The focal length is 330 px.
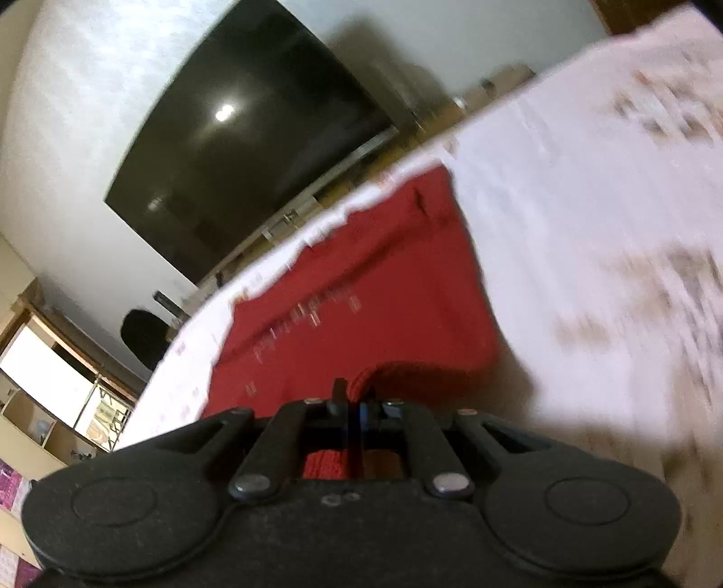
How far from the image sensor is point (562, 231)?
0.244 m

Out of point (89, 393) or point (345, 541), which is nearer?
point (345, 541)

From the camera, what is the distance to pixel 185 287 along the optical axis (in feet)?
6.528

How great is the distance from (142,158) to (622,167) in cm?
147.9

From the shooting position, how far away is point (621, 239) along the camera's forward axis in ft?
0.640

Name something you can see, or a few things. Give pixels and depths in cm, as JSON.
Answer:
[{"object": "large dark TV screen", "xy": [244, 149], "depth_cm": 105.2}, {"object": "floral bedsheet", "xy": [588, 226], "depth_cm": 22.7}]

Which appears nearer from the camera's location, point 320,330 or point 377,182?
point 320,330

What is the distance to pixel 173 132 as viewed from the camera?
3.278ft

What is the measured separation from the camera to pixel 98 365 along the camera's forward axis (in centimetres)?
269.1

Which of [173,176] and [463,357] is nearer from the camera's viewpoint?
[463,357]

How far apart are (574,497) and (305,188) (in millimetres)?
1204

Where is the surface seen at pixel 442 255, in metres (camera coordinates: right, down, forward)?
(0.093, -0.049, 0.334)

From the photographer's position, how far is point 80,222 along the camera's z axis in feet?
5.515

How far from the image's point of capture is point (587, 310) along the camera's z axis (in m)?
0.190

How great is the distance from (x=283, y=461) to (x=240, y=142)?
3.922ft

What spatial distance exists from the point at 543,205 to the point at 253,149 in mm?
1032

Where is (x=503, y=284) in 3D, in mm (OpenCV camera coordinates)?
(126, -16, 260)

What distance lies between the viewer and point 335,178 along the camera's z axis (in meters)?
1.113
